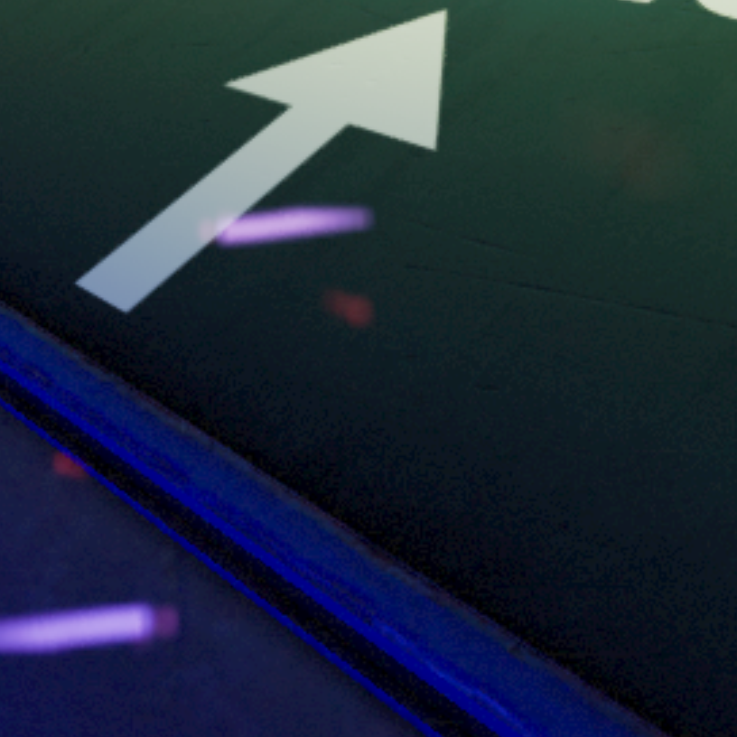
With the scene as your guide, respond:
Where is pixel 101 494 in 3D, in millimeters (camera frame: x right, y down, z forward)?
(-911, 428, 2799)

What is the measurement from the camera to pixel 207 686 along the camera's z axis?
235 cm

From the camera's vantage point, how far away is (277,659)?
2396 millimetres

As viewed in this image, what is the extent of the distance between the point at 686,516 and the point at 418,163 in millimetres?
1343

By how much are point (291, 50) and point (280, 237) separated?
3.51 ft

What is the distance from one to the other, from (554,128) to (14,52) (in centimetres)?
229

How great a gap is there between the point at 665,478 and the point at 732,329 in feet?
1.52

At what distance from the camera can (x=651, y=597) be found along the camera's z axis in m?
1.78

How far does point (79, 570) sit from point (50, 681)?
365mm

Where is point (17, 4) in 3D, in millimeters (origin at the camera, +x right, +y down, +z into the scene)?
(-1656, -1712, 3874)

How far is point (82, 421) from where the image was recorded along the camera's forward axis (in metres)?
2.02

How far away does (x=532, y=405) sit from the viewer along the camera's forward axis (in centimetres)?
211

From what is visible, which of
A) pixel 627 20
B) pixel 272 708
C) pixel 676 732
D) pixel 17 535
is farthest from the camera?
pixel 627 20

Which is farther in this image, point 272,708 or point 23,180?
point 23,180

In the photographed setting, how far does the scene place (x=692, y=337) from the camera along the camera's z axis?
7.24ft

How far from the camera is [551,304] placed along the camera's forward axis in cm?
231

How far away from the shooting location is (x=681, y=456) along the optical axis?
1990 mm

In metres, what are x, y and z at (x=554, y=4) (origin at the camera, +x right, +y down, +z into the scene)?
(0.60, -1.27, 3.28)

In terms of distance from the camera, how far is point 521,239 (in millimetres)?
2479

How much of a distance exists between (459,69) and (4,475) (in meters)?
2.10

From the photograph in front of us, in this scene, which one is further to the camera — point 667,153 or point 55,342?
point 667,153

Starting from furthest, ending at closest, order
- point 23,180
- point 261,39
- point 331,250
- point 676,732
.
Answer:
point 261,39
point 23,180
point 331,250
point 676,732

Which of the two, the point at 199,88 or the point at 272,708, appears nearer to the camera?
the point at 272,708
